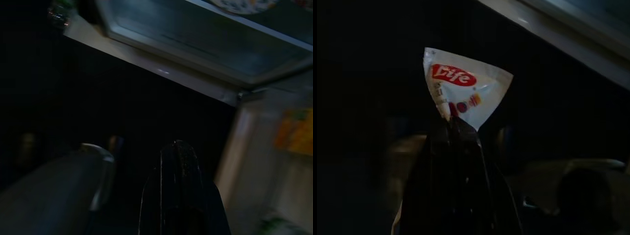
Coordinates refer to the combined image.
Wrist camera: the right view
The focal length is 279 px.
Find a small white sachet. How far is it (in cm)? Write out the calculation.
Location: (464, 88)
Endpoints: (425, 76), (500, 103)
Size in the image = √((500 − 425)² + (103 − 76)²) = 80 px
Actual size ≈ 3.6 cm
Distance from the camera = focal length × actual size / size in the image = 279 × 3.6 / 80 = 12.6 cm
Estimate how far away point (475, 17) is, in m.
0.595
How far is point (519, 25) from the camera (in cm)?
62.1
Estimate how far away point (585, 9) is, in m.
0.609
